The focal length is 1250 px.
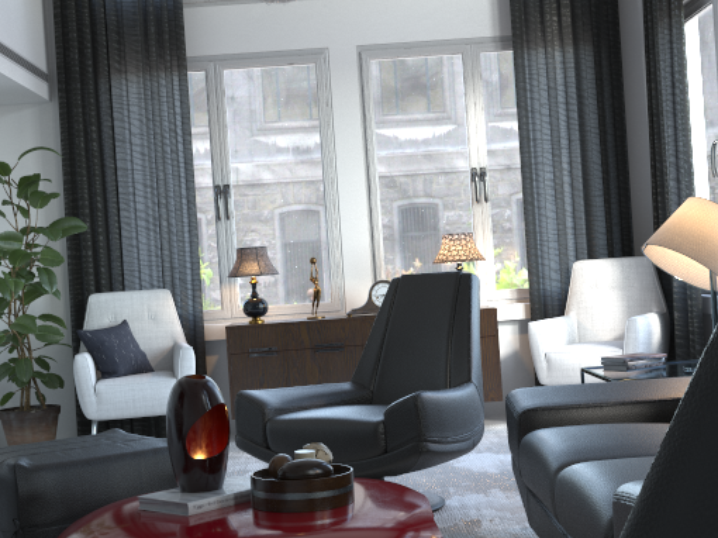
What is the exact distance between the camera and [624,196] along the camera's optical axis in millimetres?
6810

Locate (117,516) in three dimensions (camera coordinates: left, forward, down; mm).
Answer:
(575, 2964, 589)

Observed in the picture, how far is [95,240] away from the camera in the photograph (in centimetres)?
677

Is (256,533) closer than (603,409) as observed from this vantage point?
Yes

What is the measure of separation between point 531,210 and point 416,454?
3068 millimetres

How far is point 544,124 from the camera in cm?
679

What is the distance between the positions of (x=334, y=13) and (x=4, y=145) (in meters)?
1.96

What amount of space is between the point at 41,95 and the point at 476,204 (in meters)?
2.42

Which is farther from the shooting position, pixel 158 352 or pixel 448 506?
pixel 158 352

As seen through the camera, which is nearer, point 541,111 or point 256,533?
point 256,533

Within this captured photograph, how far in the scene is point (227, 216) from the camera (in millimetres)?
6823

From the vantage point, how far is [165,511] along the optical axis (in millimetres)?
2926

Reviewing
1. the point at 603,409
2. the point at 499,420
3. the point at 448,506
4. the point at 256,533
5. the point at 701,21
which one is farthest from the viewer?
the point at 499,420

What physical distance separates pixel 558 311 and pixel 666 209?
2.65 ft

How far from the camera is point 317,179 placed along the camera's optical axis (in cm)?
692

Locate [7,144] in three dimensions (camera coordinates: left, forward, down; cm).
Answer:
(193, 688, -69)

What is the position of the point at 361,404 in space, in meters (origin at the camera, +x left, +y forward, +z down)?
(-0.01, 4.58, 0.50)

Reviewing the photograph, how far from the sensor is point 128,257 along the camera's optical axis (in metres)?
6.76

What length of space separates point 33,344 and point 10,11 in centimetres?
184

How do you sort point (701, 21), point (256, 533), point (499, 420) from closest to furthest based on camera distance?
1. point (256, 533)
2. point (701, 21)
3. point (499, 420)

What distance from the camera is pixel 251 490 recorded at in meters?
2.93

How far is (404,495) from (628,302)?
3711mm

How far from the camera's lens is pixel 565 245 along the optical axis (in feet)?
22.2
